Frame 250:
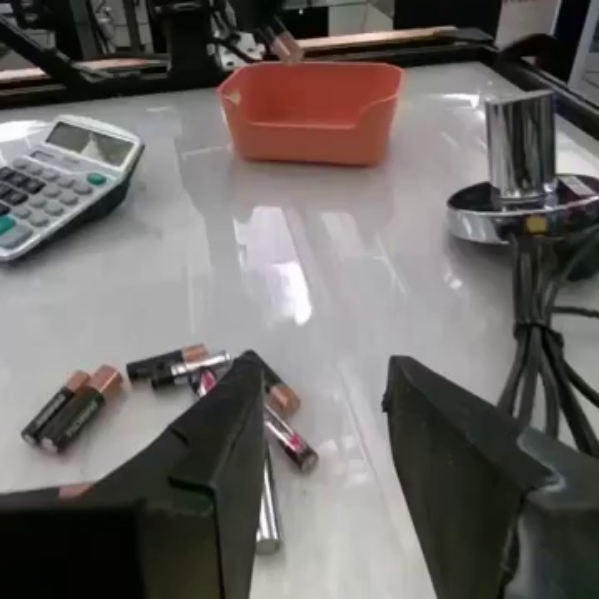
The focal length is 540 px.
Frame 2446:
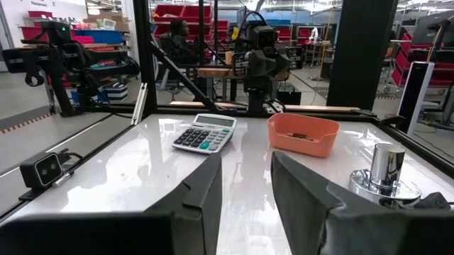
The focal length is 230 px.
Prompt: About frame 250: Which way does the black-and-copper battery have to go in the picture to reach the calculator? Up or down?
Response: up

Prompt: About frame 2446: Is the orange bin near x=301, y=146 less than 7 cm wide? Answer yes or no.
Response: no

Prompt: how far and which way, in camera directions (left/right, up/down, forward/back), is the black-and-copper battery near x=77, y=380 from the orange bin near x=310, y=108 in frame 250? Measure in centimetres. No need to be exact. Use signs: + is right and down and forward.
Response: (-14, +23, -25)

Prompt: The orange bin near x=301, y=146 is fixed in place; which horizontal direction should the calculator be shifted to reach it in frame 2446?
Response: right

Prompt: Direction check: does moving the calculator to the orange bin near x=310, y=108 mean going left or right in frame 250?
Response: right

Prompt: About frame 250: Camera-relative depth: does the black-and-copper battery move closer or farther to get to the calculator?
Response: farther

